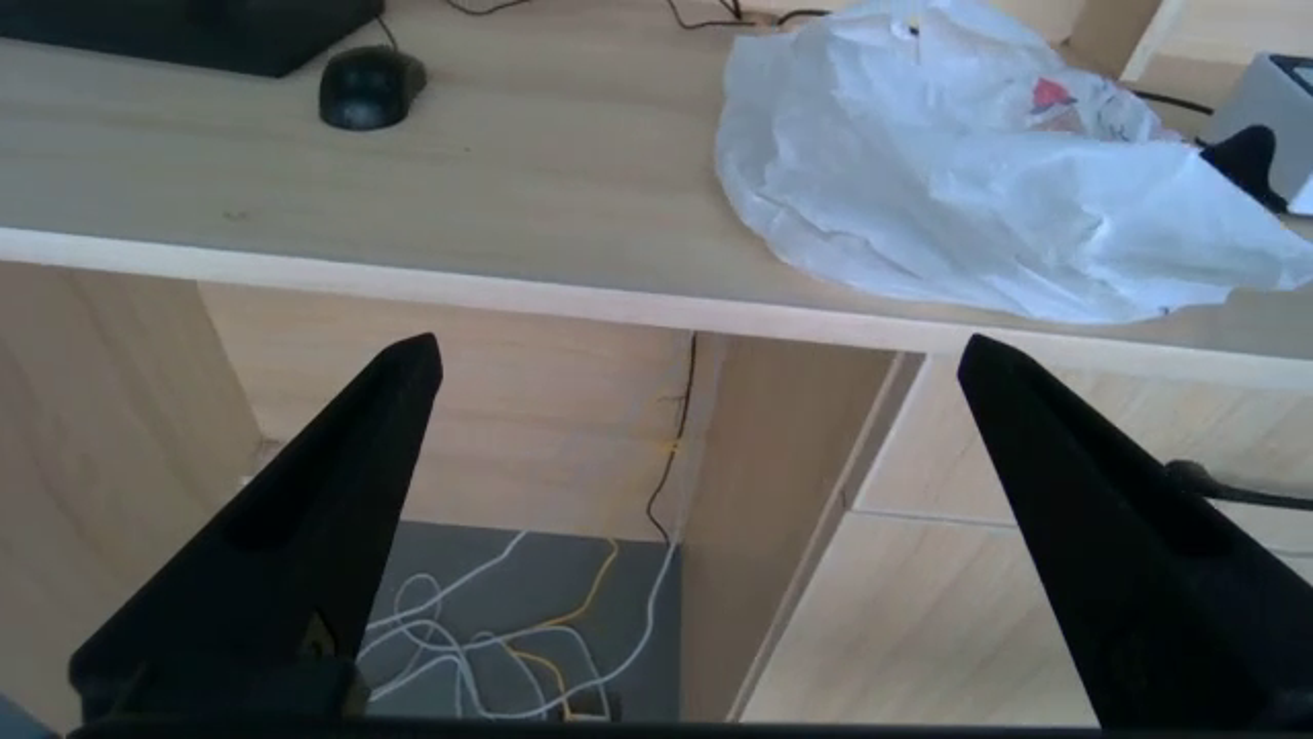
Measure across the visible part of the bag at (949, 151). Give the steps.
Actual span ≈ 26.5 cm
Opposite edges: (720, 118), (1248, 194)
Apparent span = √((1248 - 720)² + (194 - 118)²) = 533 px
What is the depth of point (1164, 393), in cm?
33.2
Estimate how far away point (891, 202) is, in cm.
28.4
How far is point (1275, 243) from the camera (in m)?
0.242
